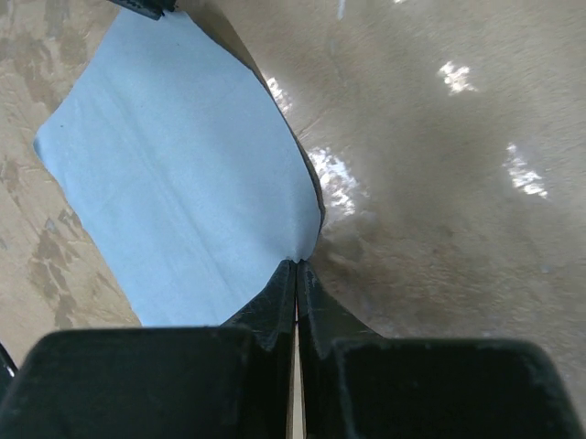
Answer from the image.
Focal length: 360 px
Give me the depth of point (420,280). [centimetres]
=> around 13.9 cm
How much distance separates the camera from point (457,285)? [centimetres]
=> around 13.4 cm
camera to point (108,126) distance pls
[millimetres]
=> around 177 mm
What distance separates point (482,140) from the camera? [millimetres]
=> around 120 mm
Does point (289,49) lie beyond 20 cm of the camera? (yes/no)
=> no
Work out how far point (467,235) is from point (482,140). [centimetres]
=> around 3.3 cm
